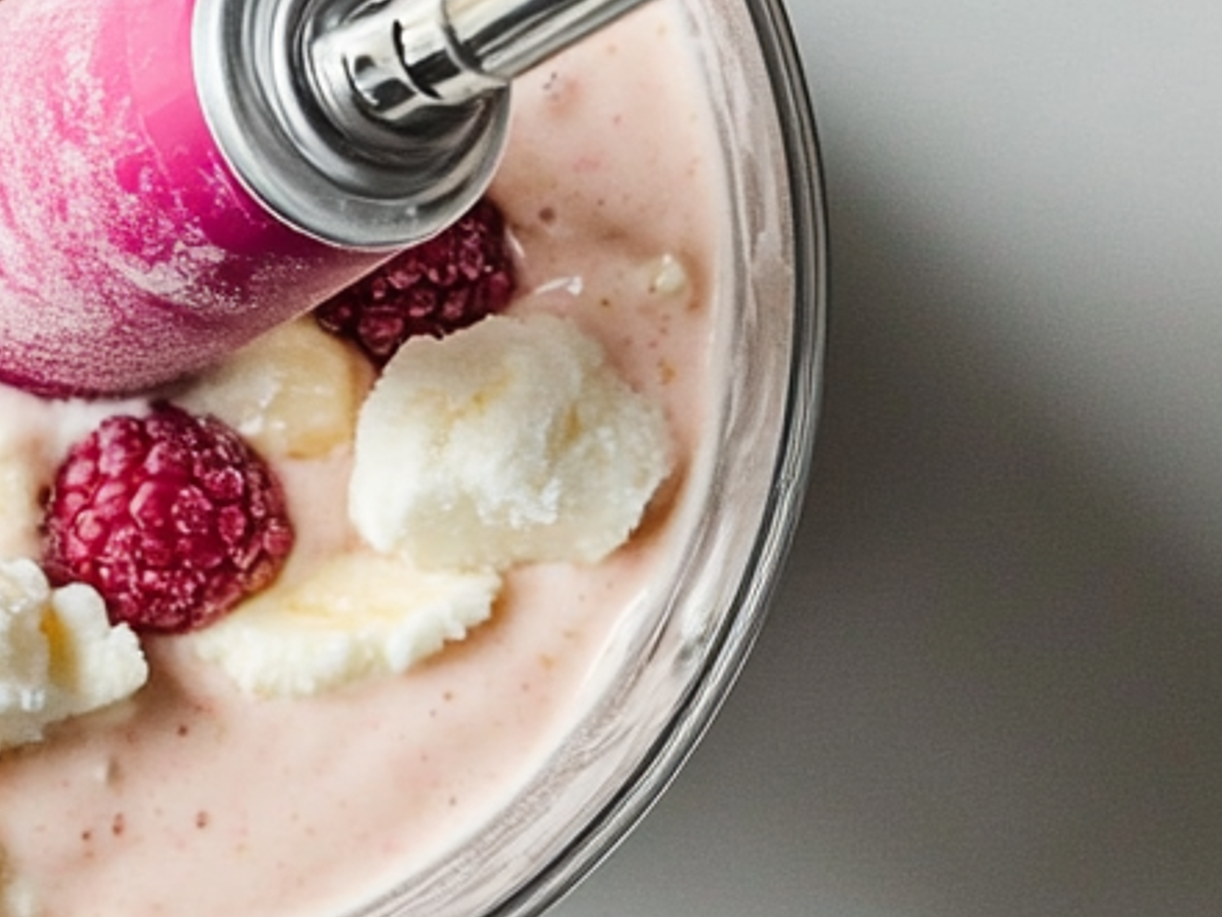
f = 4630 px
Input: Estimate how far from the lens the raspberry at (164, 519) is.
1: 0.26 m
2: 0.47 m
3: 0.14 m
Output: 2
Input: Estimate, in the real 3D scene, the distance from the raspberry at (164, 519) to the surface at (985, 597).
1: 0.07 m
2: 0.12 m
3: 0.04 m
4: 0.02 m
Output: 2
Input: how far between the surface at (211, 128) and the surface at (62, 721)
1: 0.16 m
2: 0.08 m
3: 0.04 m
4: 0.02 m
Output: 2
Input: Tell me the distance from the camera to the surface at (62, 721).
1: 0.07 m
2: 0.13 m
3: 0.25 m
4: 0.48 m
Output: 4
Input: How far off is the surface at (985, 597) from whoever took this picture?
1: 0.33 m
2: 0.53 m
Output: 2
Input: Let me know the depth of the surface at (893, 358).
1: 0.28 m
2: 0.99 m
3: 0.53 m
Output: 3
